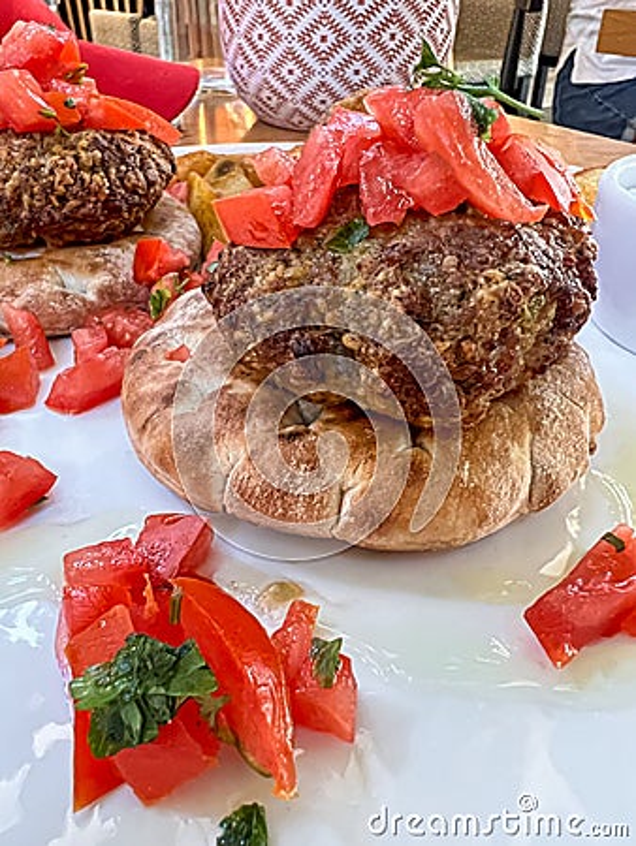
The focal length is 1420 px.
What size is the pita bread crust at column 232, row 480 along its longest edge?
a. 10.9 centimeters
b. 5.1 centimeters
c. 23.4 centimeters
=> a. 10.9 centimeters
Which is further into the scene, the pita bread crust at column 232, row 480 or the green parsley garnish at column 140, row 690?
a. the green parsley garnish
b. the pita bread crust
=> b. the pita bread crust
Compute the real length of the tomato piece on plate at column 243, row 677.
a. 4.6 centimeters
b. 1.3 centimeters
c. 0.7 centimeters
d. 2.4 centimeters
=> a. 4.6 centimeters
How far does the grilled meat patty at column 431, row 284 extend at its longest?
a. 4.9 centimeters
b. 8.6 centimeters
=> b. 8.6 centimeters
